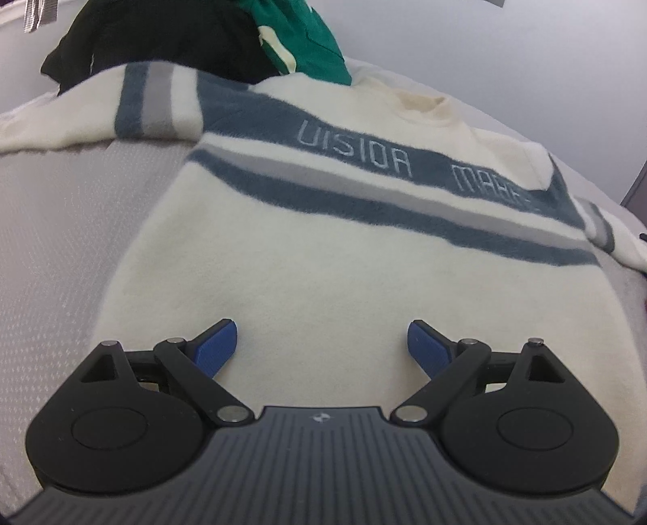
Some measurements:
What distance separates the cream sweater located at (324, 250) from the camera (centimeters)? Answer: 19.7 centimeters
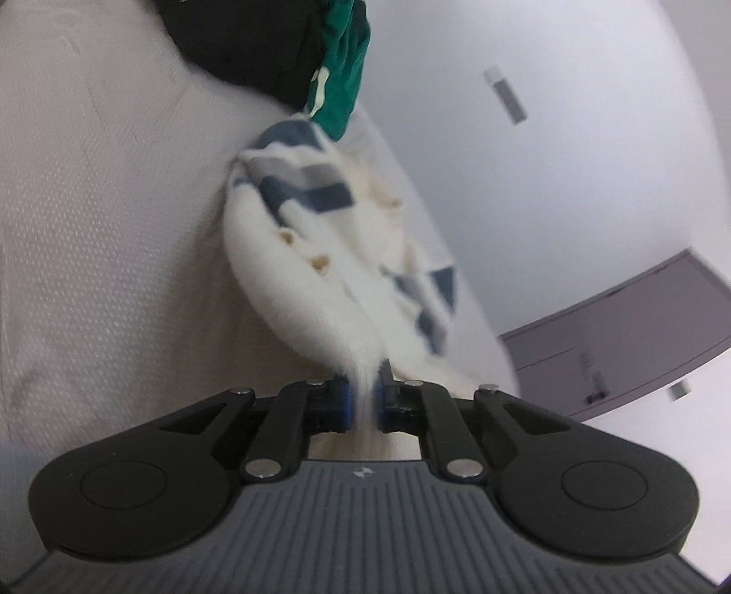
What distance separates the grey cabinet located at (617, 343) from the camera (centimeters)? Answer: 153.4 centimeters
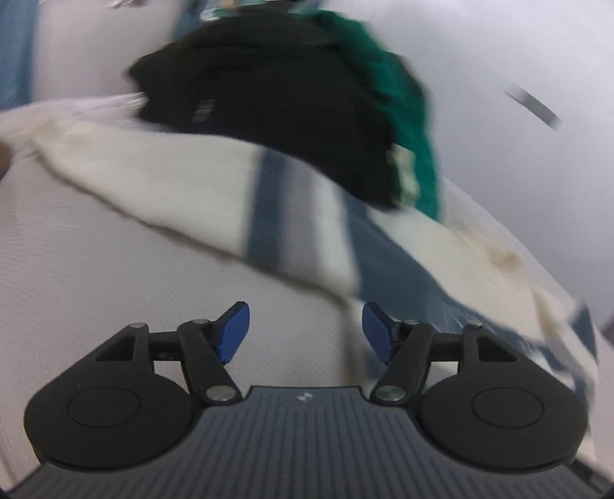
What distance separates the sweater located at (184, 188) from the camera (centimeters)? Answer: 27.4 centimeters
